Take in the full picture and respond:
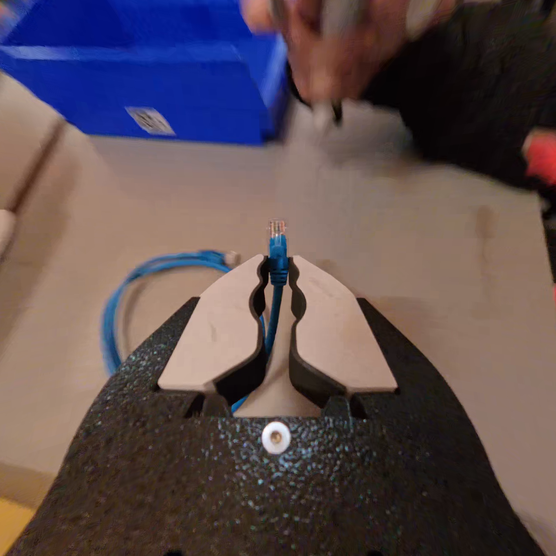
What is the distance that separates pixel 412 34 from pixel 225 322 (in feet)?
0.583

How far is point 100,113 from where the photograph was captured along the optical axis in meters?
0.280

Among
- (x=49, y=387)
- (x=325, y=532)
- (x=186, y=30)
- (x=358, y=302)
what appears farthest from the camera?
(x=186, y=30)

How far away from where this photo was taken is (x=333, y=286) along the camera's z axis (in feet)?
0.329

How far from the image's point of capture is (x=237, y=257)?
244mm

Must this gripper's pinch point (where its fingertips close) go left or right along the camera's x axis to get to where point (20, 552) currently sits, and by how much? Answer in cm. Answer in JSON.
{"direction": "left", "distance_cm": 4.2}

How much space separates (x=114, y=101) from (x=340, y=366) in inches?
13.82

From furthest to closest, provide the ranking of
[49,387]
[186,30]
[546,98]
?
[186,30] → [49,387] → [546,98]

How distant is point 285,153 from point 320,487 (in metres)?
0.301

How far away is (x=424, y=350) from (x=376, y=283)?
6.8 cm

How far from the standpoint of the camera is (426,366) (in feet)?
0.222

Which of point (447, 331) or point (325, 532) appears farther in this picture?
point (447, 331)

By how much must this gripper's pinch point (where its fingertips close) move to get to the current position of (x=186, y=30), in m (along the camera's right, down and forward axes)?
(-0.133, -0.352, 0.199)

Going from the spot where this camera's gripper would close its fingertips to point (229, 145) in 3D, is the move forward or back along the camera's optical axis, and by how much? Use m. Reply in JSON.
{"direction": "forward", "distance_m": 0.149}

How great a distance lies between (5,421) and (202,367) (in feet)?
0.990

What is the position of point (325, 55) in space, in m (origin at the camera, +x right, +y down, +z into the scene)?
(0.032, -0.149, 0.156)

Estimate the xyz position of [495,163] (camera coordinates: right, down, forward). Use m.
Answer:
(0.203, -0.106, 0.217)

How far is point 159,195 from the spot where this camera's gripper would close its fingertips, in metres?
0.216

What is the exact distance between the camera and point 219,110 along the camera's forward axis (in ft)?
0.796

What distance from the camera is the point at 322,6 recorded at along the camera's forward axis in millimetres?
151

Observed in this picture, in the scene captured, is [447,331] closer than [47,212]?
Yes

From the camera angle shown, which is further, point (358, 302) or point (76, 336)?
point (76, 336)

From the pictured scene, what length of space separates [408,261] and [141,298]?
0.880 feet

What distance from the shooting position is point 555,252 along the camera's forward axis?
0.265 metres

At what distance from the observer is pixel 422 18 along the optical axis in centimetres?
11.6

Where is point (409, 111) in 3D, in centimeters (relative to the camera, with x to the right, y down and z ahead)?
(12.4, -15.7, 22.1)

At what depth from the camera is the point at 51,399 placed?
0.726ft
